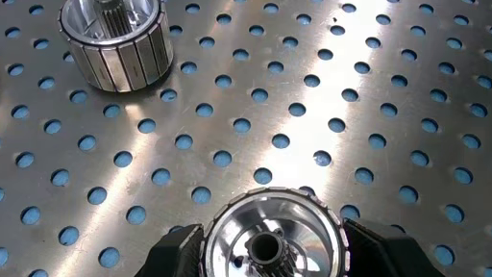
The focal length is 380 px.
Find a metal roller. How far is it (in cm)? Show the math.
Position in the image: (112, 22)
Edges: (71, 53), (165, 15)
Apparent size = √((165 - 71)² + (53 - 15)²) = 101 px
Real size ≈ 3.5 cm
Depth = focal length × real size / apparent size = 380 × 3.5 / 101 = 13.2 cm
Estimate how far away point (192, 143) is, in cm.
12.9
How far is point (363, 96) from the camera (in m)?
0.137
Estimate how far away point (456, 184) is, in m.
0.122
